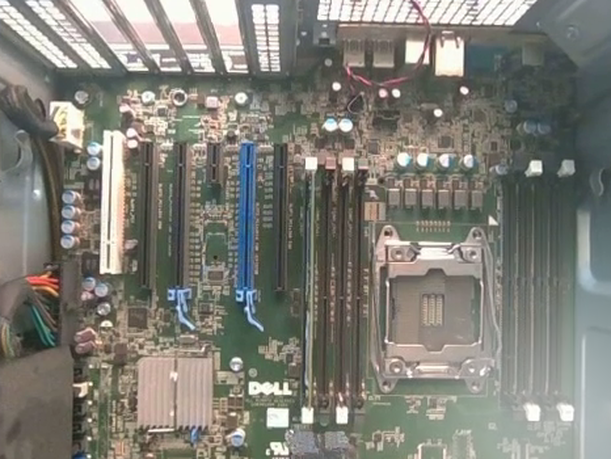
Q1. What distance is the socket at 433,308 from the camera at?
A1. Measured from the camera, the socket at 433,308 is 321 mm away.

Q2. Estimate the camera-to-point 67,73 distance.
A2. Relative to the camera, point 67,73 sits at a depth of 318 mm.

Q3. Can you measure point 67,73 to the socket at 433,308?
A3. As the crow flies, point 67,73 to the socket at 433,308 is 270 mm.

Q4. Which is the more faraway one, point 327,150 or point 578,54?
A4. In this photo, of point 327,150 and point 578,54, the more distant one is point 327,150.

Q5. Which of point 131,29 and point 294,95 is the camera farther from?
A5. Given point 131,29 and point 294,95, the farther one from the lens is point 294,95.

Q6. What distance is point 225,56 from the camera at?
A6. Relative to the camera, point 225,56 sits at a depth of 298 mm.

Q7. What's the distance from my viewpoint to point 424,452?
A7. In this image, the depth of point 424,452 is roughly 318 mm.

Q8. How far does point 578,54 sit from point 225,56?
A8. Straight-line distance, point 225,56 to point 578,54: 193 mm.

